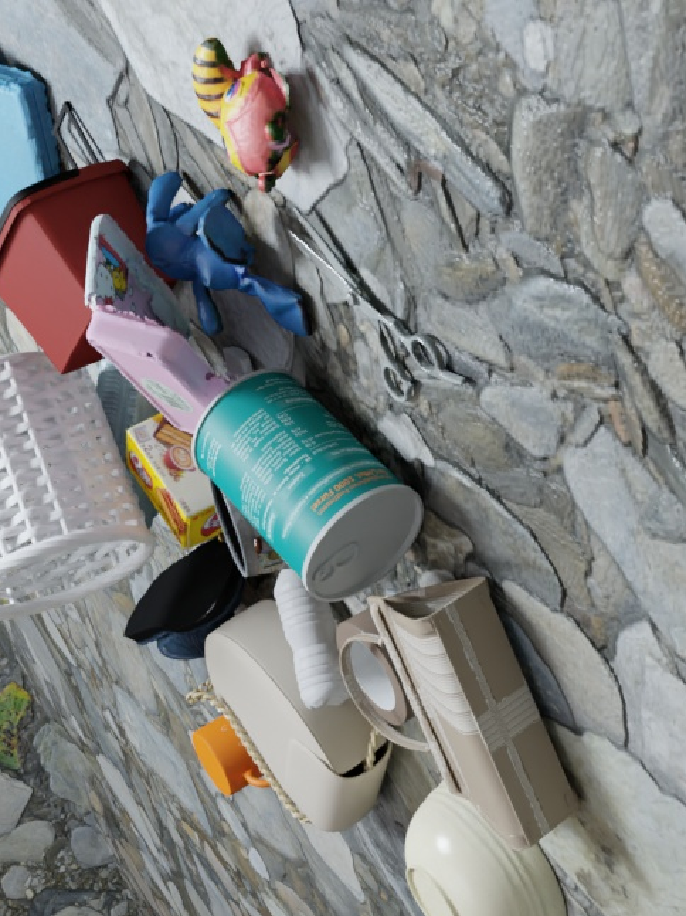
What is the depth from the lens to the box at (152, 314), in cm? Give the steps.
Edge pixels: (91, 225), (218, 397)
Physical size across the line of sight ≈ 16.1 cm
Apparent size = sqrt((218 - 91)^2 + (397 - 225)^2) = 214 px
Focal length ≈ 1300 px
Depth = focal length * physical size / apparent size = 1300 * 16.1 / 214 = 97.8 cm
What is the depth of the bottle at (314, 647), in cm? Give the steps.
Edge pixels: (292, 569), (329, 706)
Physical size across the line of sight ≈ 12.1 cm
Apparent size = sqrt((329 - 292)^2 + (706 - 569)^2) = 142 px
Depth = focal length * physical size / apparent size = 1300 * 12.1 / 142 = 110.8 cm
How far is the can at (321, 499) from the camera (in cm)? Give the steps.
Edge pixels: (216, 397), (391, 571)
Physical size across the line of sight ≈ 17.4 cm
Apparent size = sqrt((391 - 216)^2 + (571 - 397)^2) = 247 px
Depth = focal length * physical size / apparent size = 1300 * 17.4 / 247 = 91.6 cm
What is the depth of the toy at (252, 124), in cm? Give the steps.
Edge pixels: (207, 38), (283, 174)
Physical size across the line of sight ≈ 9.6 cm
Apparent size = sqrt((283 - 207)^2 + (174 - 38)^2) = 156 px
Depth = focal length * physical size / apparent size = 1300 * 9.6 / 156 = 80.0 cm
